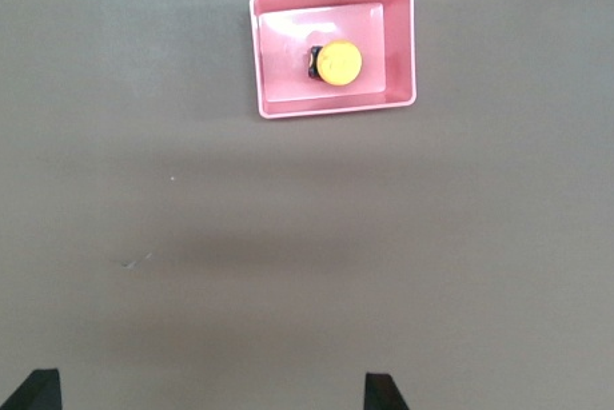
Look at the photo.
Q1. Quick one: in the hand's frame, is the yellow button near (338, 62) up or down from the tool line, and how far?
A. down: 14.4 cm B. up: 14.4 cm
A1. B

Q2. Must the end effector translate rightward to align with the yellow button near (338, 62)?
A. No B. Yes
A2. B

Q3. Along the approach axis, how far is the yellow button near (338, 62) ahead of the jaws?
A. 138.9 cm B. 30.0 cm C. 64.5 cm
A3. B

